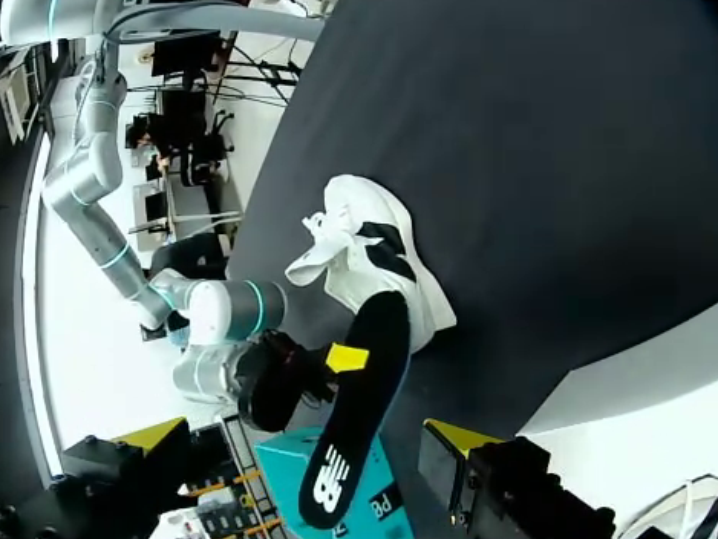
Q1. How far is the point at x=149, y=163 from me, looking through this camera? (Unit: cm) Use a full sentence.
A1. Looking through the camera, the point at x=149, y=163 is about 343.3 centimetres away.

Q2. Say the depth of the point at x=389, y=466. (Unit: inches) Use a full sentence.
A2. Relative to the camera, the point at x=389, y=466 sits at a depth of 21.3 inches.

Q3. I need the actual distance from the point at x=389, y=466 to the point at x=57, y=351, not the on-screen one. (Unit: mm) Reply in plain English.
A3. Straight-line distance, the point at x=389, y=466 to the point at x=57, y=351: 3512 millimetres.

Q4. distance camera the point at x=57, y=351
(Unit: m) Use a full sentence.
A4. In camera coordinates, the point at x=57, y=351 has a depth of 2.135 metres.

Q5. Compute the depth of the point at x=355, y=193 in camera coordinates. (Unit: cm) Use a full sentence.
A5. The estimated depth of the point at x=355, y=193 from the camera is 45.4 centimetres.

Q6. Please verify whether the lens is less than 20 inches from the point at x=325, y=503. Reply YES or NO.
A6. YES

